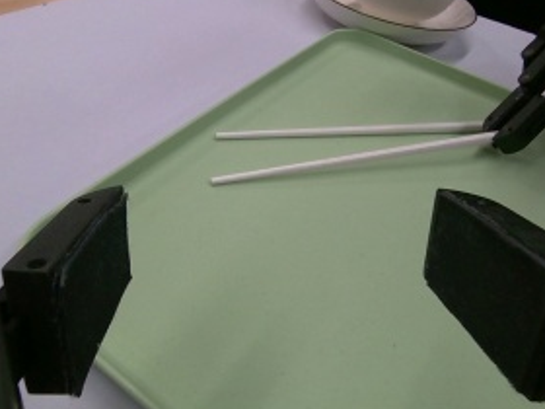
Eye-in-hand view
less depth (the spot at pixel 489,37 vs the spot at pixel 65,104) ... spot at pixel 65,104
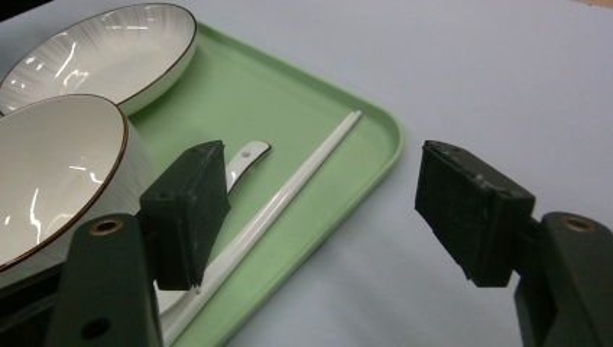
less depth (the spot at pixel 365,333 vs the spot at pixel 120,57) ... spot at pixel 365,333
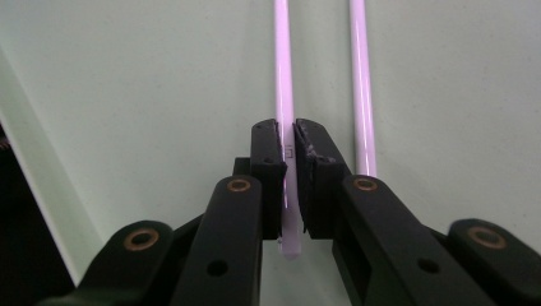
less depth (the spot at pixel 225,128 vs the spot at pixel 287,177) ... spot at pixel 287,177
